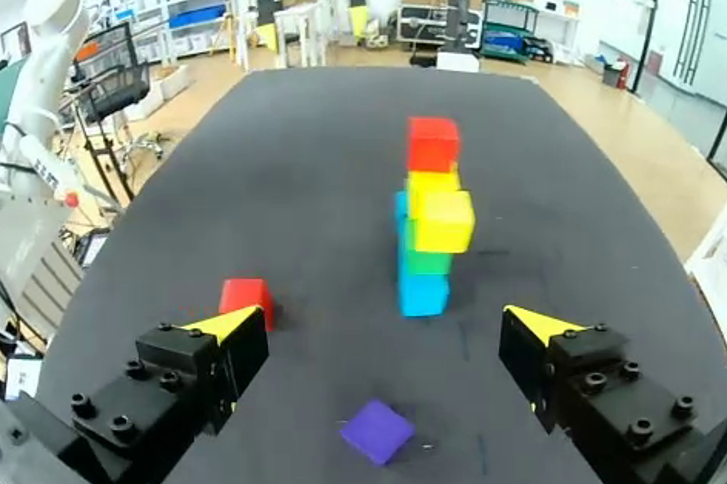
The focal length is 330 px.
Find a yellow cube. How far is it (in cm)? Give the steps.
Position in the image: (444, 227)
Edges: (444, 191), (444, 252)
Size in pixels = 252 - 191 = 61 px
Real size ~ 3.9 cm
Depth = focal length * real size / size in pixels = 330 * 3.9 / 61 = 21.1 cm
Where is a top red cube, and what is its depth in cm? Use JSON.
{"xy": [435, 139], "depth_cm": 21.4}
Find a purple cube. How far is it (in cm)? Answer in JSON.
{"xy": [376, 432], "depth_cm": 14.5}
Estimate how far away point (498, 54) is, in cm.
358.7
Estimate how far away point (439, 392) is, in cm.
19.0
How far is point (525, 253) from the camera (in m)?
0.29
